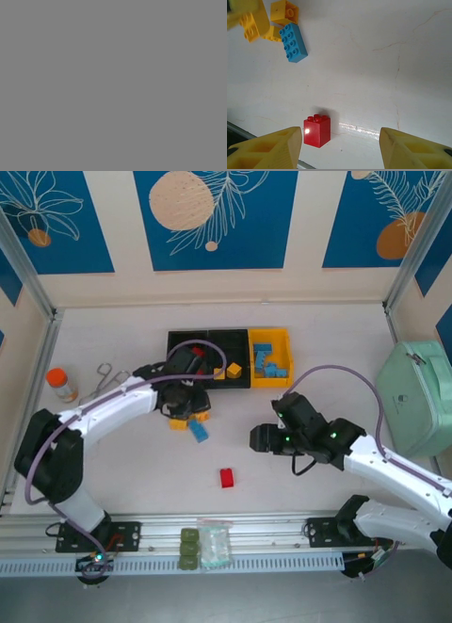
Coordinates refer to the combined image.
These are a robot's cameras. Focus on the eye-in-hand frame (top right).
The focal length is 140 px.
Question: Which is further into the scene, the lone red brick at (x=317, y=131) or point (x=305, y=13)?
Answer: point (x=305, y=13)

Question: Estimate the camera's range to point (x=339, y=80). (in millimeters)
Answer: The camera is 223 mm from point (x=339, y=80).

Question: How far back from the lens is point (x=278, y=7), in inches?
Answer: Depth: 9.4 in.

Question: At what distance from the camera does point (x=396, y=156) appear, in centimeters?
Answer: It's 6.9 cm away.

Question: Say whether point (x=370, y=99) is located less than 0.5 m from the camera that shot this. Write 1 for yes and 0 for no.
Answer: 1

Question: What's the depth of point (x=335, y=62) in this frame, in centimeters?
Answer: It's roughly 22.6 cm from the lens.

